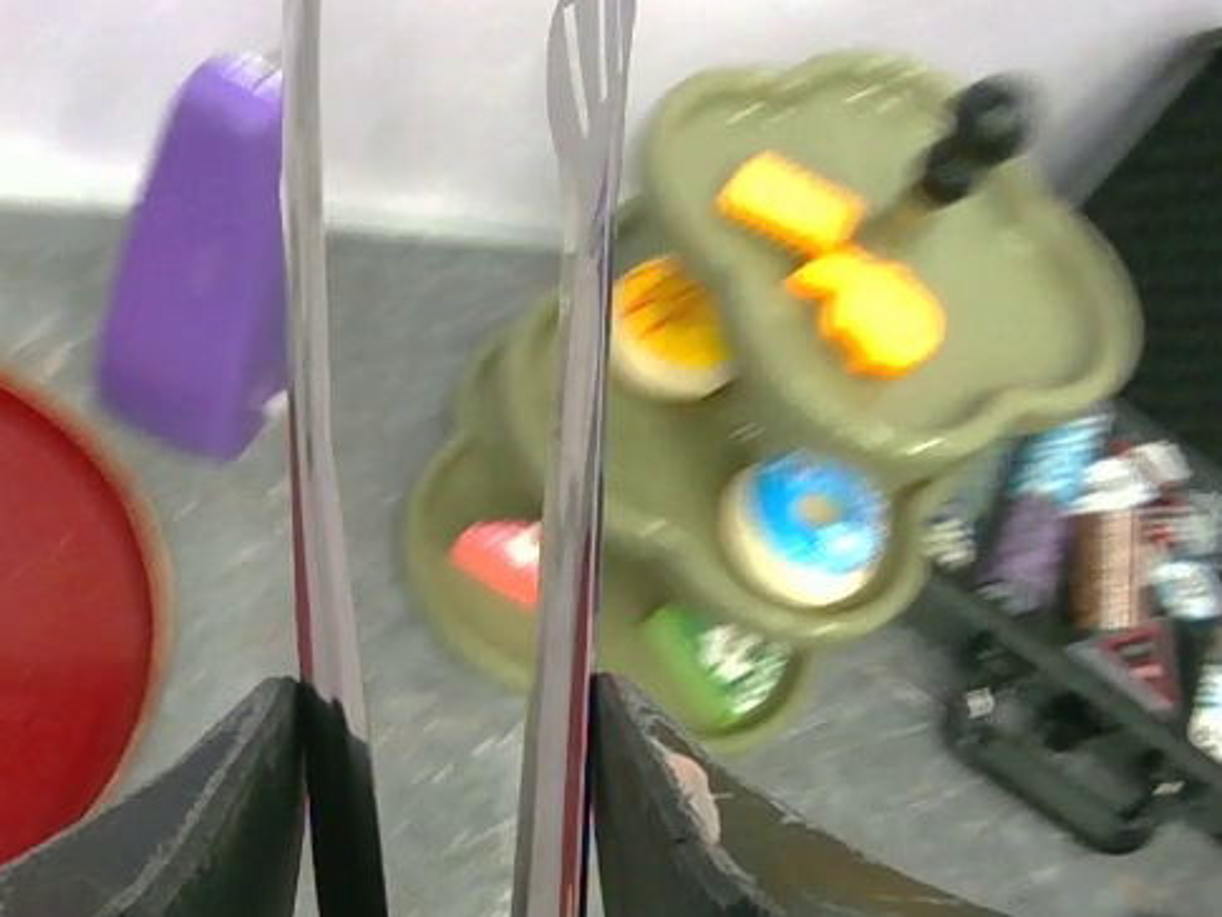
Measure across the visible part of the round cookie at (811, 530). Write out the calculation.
Physical size ≈ 7.1 cm
Endpoints: (721, 530), (885, 530)
Size in pixels = 885 − 721 = 164 px
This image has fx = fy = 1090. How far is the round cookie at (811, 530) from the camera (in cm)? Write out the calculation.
Distance = focal length × physical size / size in pixels = 1090 × 7.1 / 164 = 47.2 cm
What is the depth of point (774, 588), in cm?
46.2
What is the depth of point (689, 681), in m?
0.588
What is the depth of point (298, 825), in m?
0.131
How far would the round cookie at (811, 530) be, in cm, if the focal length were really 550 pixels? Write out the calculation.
Distance = focal length × physical size / size in pixels = 550 × 7.1 / 164 = 23.8 cm
